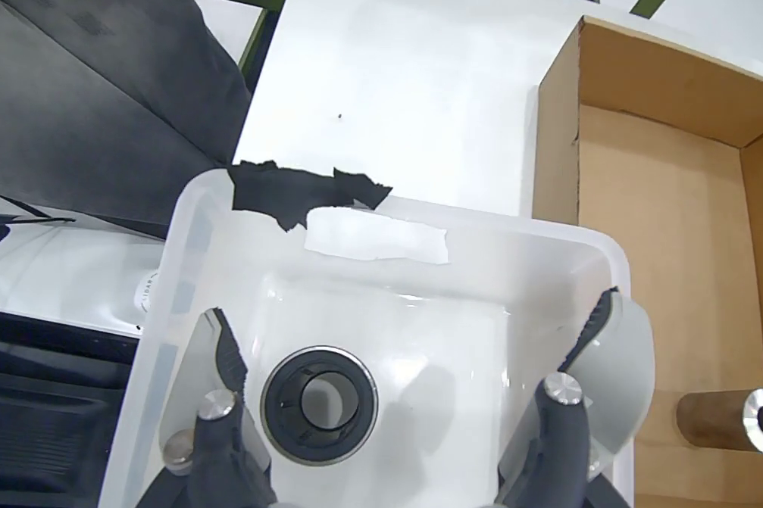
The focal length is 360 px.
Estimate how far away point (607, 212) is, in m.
0.281
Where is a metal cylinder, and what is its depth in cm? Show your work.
Position in the image: (736, 422)
Opposite edges: (732, 390), (736, 449)
Size in the image = √((736 − 732)² + (449 − 390)²) = 59 px
Real size ≈ 3.6 cm
Depth = focal length × real size ÷ size in the image = 360 × 3.6 ÷ 59 = 22.0 cm
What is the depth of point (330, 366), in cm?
16.7
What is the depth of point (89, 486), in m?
0.459
